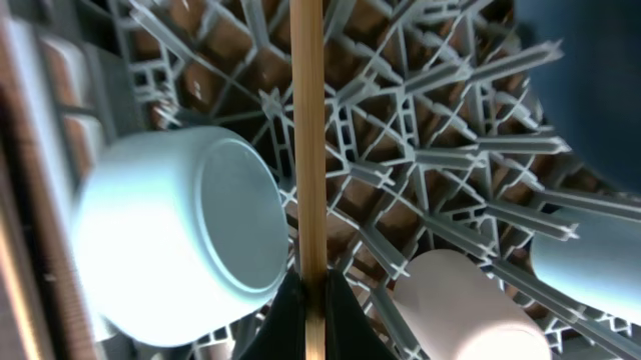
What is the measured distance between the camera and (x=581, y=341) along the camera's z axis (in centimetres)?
29.2

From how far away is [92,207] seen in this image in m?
0.134

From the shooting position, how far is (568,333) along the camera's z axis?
0.294 m

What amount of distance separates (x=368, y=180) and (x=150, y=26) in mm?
191

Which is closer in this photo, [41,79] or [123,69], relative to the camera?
[41,79]

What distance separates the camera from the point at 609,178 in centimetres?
15.2

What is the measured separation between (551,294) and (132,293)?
25.0 cm

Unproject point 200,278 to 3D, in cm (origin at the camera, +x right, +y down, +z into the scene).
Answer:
(-4.8, 4.2, 13.4)

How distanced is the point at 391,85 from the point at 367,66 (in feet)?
0.079

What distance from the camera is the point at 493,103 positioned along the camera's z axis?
255 mm

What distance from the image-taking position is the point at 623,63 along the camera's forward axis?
16.5cm

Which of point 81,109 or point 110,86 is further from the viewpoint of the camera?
point 110,86

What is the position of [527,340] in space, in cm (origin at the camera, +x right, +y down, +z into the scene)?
(11.5, 8.9, 17.6)

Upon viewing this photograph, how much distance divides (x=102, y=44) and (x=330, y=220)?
19.7 cm

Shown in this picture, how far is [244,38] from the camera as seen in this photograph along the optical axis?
0.240 m

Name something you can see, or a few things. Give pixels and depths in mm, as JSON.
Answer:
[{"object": "chopstick", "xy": [307, 141], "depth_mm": 85}, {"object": "pinkish cup", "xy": [461, 301], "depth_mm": 197}, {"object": "pale bowl", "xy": [596, 270], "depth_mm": 210}, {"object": "light-blue cup", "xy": [171, 230], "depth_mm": 130}]

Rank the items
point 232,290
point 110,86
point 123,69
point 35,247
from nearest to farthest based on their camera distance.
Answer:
1. point 232,290
2. point 110,86
3. point 123,69
4. point 35,247

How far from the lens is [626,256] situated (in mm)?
200
